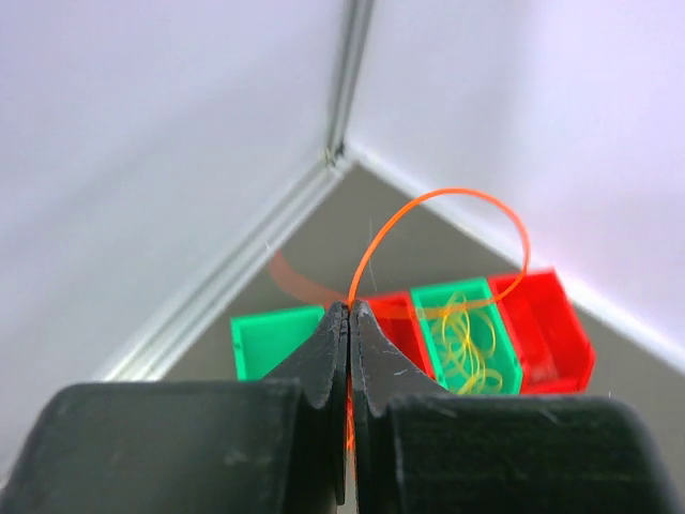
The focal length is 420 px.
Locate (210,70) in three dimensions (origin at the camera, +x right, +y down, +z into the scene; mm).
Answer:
(-135, -184, 407)

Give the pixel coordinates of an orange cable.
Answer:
(444, 191)

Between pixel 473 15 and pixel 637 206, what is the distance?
0.335 meters

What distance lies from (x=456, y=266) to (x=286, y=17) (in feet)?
1.487

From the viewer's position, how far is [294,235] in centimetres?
69.0

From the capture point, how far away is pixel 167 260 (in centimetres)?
54.8

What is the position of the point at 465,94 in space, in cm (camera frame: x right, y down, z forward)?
(16.7, -23.2, 59.4)

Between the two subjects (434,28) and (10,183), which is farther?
(434,28)

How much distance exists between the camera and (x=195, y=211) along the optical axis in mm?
539

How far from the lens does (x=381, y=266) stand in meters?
0.688

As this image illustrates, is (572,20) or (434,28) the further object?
(434,28)

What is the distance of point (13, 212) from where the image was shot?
0.314 meters

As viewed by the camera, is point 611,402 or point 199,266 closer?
point 611,402

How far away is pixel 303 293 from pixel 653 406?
1.898 ft

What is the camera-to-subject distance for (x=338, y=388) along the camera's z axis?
0.077 m

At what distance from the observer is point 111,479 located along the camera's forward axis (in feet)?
0.099

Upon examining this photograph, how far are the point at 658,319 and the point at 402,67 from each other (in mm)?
578

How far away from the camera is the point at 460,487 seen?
0.029 metres
